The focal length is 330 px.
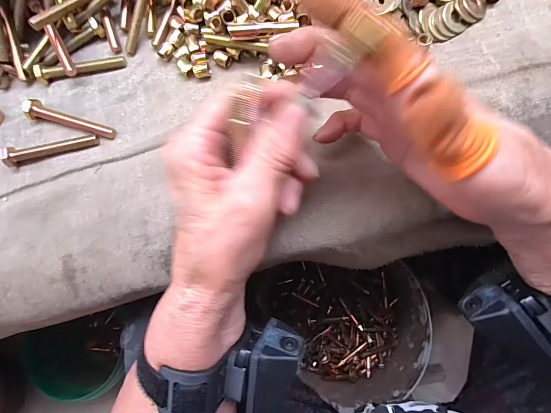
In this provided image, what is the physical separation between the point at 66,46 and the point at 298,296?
45.9 centimetres

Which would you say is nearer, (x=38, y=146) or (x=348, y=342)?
(x=38, y=146)

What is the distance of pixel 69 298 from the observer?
230 mm

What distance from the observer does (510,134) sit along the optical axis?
0.402 feet

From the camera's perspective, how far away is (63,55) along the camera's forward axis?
0.787 feet

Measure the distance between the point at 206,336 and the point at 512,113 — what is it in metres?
0.235

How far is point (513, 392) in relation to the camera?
29.3 cm

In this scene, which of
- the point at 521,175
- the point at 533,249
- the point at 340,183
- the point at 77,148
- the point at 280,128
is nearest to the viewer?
the point at 521,175

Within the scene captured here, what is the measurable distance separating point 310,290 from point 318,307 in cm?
3.1

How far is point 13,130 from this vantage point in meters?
0.250

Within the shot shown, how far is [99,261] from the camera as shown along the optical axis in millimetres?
225

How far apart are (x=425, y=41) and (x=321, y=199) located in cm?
13.0

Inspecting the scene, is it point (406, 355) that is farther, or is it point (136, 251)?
point (406, 355)

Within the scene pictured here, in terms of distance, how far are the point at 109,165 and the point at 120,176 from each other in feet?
0.042

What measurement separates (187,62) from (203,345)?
0.627 feet

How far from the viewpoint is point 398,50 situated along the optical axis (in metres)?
0.129

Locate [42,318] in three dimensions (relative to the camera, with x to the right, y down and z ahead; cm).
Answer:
(-16.7, 8.0, 23.7)

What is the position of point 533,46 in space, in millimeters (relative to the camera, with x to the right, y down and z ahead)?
(173, -107, 222)

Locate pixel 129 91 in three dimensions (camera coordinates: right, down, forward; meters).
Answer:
(-0.109, -0.086, 0.247)

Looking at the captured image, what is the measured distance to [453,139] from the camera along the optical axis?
11.0 cm

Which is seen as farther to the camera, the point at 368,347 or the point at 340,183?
the point at 368,347

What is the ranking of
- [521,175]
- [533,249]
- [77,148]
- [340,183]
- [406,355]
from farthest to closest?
[406,355], [77,148], [340,183], [533,249], [521,175]

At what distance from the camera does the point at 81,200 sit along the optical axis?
23.2 cm
